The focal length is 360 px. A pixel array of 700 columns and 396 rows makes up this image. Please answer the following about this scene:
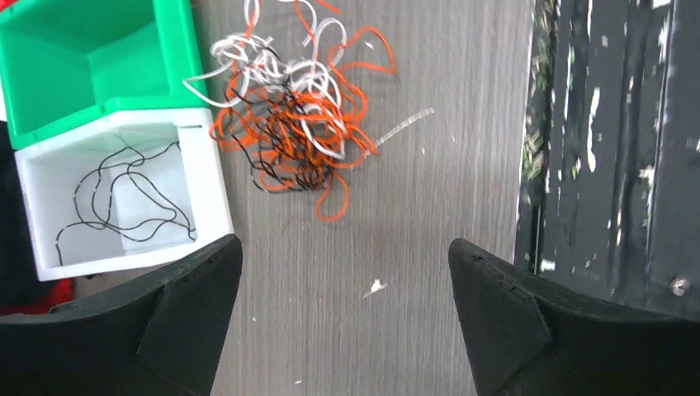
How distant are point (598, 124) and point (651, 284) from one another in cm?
10.5

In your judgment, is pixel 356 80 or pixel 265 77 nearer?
pixel 356 80

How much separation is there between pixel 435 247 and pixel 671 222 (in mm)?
144

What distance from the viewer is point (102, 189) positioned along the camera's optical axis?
1.222 ft

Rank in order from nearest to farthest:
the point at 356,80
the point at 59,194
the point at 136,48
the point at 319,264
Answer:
1. the point at 356,80
2. the point at 319,264
3. the point at 59,194
4. the point at 136,48

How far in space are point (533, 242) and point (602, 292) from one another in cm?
5.1

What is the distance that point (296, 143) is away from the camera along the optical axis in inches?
11.01

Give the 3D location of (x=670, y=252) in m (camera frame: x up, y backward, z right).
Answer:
(-0.032, -0.216, 0.197)

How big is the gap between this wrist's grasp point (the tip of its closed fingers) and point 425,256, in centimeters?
14.1

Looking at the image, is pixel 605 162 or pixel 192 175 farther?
pixel 192 175

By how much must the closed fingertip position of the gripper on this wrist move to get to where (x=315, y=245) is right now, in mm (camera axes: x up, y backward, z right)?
(-21, -157, -27)

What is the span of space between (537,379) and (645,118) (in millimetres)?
217

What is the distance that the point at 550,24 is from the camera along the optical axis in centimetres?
23.3

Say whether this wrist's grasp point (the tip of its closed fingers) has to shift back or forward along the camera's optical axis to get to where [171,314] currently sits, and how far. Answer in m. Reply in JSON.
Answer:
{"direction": "back", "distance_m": 0.059}

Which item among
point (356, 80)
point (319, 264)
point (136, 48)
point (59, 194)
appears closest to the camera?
point (356, 80)

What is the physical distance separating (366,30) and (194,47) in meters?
0.147

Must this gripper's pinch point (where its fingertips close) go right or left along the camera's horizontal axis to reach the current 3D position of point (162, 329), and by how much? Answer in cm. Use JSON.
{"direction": "left", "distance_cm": 4.3}

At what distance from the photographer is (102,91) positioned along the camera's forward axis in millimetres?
380

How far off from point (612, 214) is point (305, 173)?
0.218 metres

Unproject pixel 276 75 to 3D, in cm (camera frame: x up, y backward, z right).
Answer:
(10.5, -30.1, -6.1)

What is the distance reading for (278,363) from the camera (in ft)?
1.082

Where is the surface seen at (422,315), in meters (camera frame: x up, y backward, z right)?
(-0.090, -0.279, 0.057)

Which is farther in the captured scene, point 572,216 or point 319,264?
point 319,264

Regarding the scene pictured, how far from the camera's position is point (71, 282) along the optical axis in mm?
419

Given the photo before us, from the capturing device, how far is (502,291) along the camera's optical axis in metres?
0.096

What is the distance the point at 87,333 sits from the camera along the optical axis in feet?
0.202

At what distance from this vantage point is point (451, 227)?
266 mm
